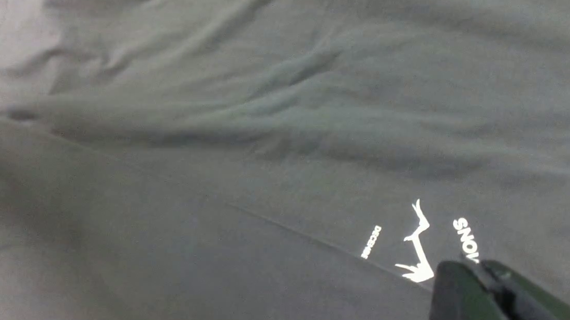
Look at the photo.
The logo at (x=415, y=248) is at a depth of 12.7in.
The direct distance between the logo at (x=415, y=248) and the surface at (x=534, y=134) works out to 4.7in.
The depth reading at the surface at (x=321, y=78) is 14.8in.
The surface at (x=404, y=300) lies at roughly 12.1in from the camera.
